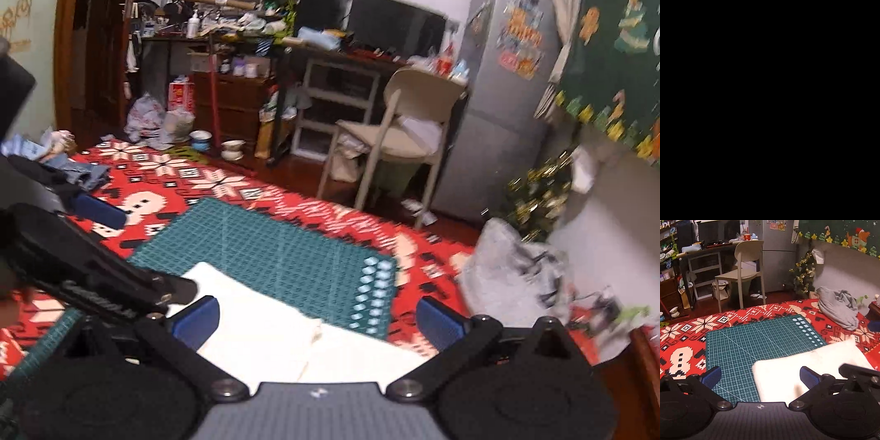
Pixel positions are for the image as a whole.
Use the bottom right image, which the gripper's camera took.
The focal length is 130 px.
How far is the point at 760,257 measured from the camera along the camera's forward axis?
1.001 m

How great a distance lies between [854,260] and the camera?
0.868 meters

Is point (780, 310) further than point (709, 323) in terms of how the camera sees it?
Yes

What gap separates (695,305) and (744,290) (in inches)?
27.69

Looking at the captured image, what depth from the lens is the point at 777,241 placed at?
128.5 cm

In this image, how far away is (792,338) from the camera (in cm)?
32.0

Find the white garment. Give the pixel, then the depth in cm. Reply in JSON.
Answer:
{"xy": [795, 372], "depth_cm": 20.8}

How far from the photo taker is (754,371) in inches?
8.27

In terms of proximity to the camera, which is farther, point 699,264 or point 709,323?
point 699,264

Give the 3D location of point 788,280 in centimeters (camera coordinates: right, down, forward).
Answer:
(25.9, -67.8, 164.0)

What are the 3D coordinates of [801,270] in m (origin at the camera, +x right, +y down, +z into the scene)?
(0.395, -0.736, 1.401)

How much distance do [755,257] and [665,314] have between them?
4.391 ft

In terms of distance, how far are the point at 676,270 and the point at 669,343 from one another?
1.472m

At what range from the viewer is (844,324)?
1.188 feet

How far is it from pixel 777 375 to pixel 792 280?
1561 millimetres

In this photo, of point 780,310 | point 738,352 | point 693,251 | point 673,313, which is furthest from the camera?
point 673,313

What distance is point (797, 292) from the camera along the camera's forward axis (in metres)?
1.506

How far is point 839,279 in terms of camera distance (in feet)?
3.732
